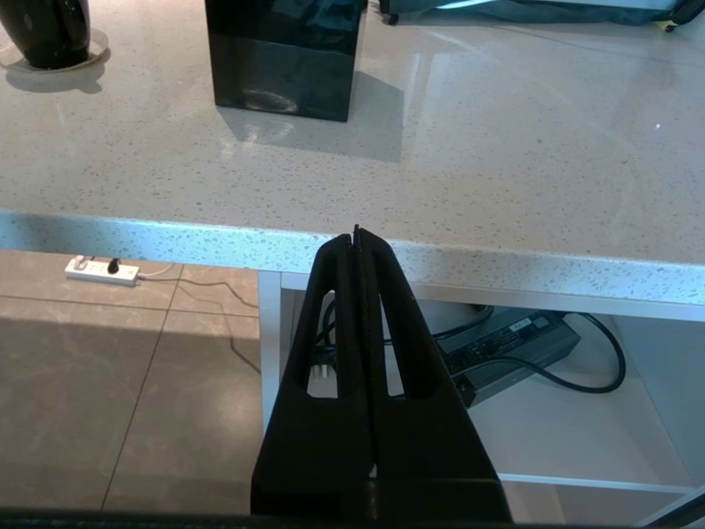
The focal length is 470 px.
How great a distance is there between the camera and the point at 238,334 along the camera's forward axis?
3.774 feet

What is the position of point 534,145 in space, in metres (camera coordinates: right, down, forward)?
(0.154, -0.101, 0.412)

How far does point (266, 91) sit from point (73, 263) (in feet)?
3.676

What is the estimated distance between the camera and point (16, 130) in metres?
0.368

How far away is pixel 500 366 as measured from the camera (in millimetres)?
592

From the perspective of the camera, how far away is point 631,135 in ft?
1.446

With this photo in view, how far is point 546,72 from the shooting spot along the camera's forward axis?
0.522 meters

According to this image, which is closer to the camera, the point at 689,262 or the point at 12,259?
the point at 689,262

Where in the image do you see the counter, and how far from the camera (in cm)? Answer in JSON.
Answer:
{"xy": [313, 170], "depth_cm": 36.1}

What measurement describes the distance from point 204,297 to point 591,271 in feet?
3.443

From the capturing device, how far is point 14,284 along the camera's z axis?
3.893 ft

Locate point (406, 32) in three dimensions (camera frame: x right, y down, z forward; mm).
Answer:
(66, -285, 586)

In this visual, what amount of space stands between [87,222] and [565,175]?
35.5 cm

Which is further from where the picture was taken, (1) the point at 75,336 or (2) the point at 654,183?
(1) the point at 75,336

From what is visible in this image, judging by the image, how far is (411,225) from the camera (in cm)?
32.3

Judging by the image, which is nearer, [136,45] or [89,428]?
[136,45]

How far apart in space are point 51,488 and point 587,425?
951mm

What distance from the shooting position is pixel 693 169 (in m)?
0.414
